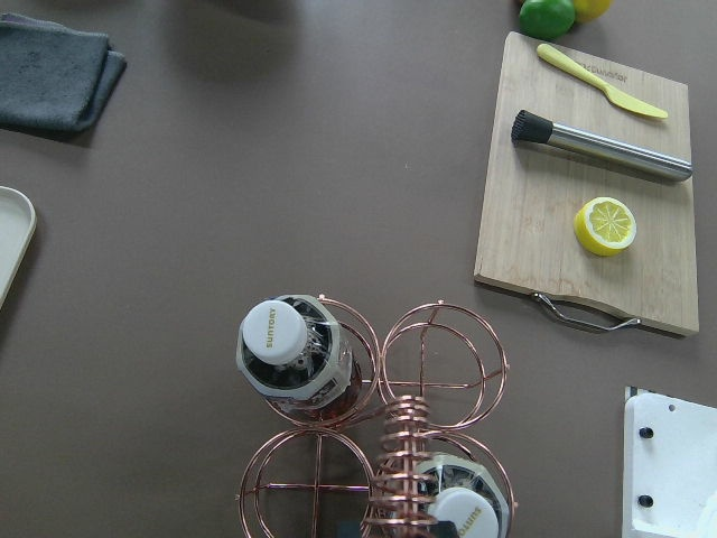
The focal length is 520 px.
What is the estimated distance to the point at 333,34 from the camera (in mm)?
609

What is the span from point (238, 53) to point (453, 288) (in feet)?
1.150

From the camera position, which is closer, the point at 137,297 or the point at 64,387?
the point at 64,387

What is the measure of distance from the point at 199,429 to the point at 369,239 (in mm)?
236

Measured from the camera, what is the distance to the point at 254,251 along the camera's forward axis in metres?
0.501

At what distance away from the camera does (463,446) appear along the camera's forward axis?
1.538 ft

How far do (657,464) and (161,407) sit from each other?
0.449 meters

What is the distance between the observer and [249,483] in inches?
16.99

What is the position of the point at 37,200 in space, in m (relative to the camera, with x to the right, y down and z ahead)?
(-0.300, -0.067, 0.485)

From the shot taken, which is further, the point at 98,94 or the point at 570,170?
the point at 570,170

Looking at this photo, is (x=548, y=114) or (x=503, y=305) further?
(x=548, y=114)

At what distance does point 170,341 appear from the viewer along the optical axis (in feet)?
1.510

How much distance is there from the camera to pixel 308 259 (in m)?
0.507

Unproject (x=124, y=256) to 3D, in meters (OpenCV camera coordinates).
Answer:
(-0.215, -0.015, 0.480)

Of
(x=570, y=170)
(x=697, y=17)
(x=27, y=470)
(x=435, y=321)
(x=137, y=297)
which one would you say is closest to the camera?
(x=27, y=470)

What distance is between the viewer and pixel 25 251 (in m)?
0.464

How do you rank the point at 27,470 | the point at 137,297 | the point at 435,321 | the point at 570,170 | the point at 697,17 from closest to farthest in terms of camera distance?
the point at 27,470 < the point at 137,297 < the point at 435,321 < the point at 570,170 < the point at 697,17

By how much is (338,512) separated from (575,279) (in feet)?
1.058

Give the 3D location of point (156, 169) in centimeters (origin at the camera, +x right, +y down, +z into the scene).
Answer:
(-20.0, -10.1, 51.4)

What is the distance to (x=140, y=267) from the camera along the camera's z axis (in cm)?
47.9

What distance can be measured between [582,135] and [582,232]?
11.5cm

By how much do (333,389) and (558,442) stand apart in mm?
251

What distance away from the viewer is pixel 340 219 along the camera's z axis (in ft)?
1.733
